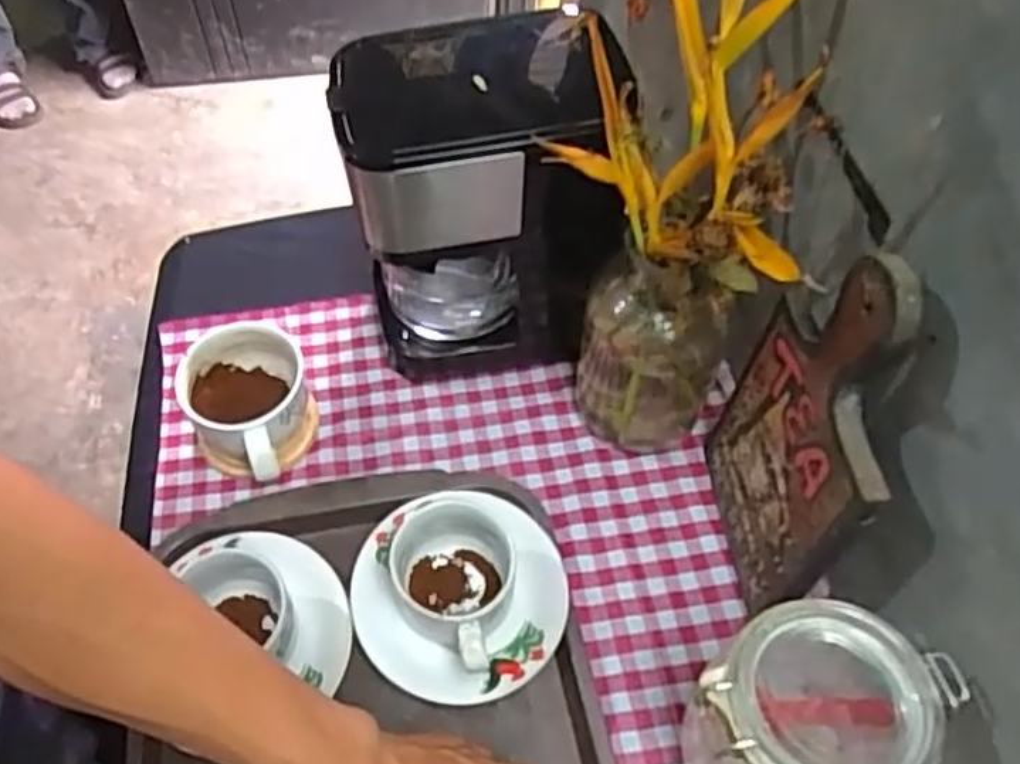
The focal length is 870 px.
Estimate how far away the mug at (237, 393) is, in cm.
68.8
